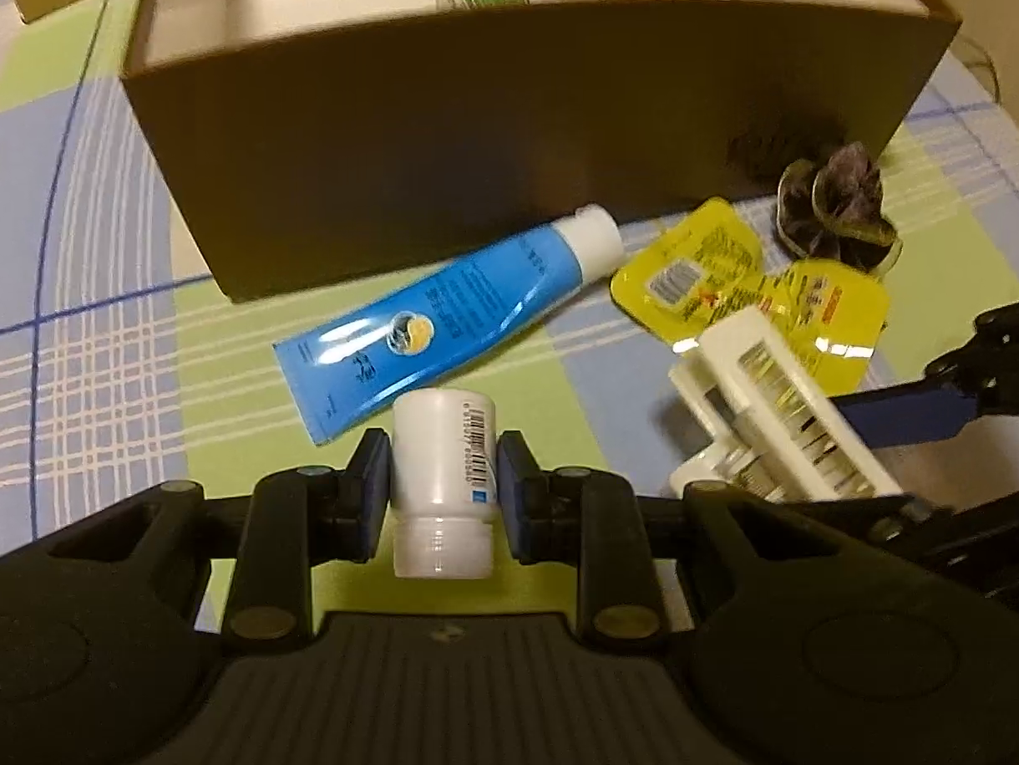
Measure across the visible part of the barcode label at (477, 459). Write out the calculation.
Real span ≈ 2.3 cm
Endpoints: (474, 408), (480, 501)
Apparent span = sqrt((480 - 474)^2 + (501 - 408)^2) = 93 px
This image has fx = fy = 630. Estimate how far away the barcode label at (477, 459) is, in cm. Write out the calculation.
Distance = focal length * real span / apparent span = 630 * 2.3 / 93 = 15.6 cm
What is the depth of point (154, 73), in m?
0.150
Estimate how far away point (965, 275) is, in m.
0.259
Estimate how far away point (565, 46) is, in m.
0.179
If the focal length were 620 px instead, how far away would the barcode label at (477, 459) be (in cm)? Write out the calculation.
Distance = focal length * real span / apparent span = 620 * 2.3 / 93 = 15.3 cm
